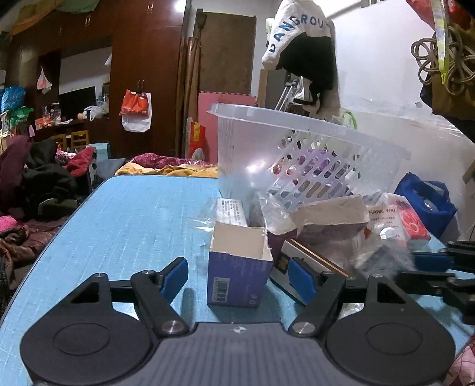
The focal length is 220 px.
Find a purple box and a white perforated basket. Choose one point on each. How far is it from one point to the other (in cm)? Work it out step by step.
Purple box: at (240, 262), depth ≈ 12.6 cm
White perforated basket: at (304, 160), depth ≈ 21.7 cm
Gap in the image plane ≈ 10.6 cm
Depth gap = 21.7 − 12.6 = 9.1 cm
Straight-line distance = √(gap in the image plane² + depth gap²) = √(10.6² + 9.1²) = 14.0 cm
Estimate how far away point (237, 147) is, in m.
0.214
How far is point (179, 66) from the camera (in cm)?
190.5
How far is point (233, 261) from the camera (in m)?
0.126
